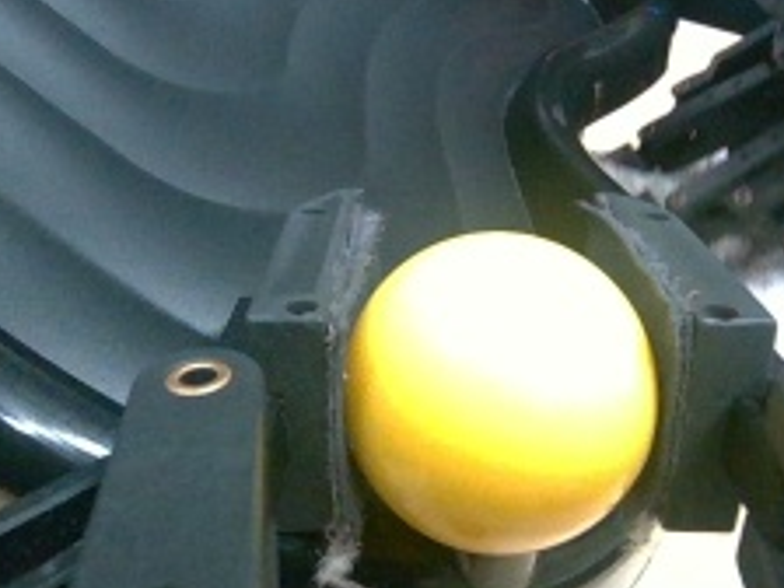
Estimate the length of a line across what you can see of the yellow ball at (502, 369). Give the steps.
Real span ~ 3.6 cm
Edge pixels: (502, 232), (502, 554)
Span in the image = 554 - 232 = 322 px
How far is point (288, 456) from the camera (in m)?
0.08
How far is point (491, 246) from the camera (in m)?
0.09
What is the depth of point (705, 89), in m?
0.27
